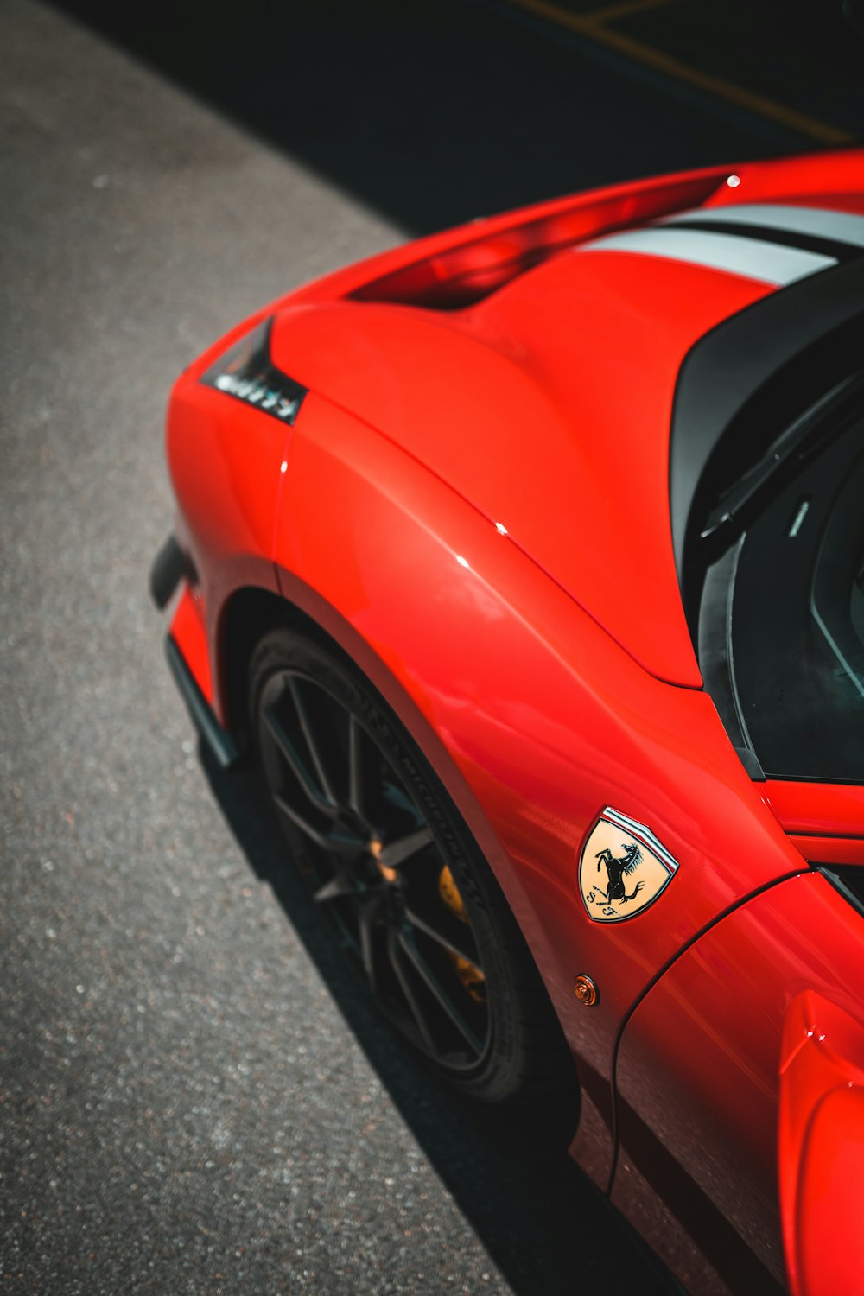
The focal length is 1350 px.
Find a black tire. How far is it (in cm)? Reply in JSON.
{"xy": [401, 873], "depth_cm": 189.9}
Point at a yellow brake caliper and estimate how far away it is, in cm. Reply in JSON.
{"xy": [456, 959], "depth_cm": 191.7}
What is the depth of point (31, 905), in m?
2.242
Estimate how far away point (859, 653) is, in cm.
148.8
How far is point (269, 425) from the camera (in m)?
1.832
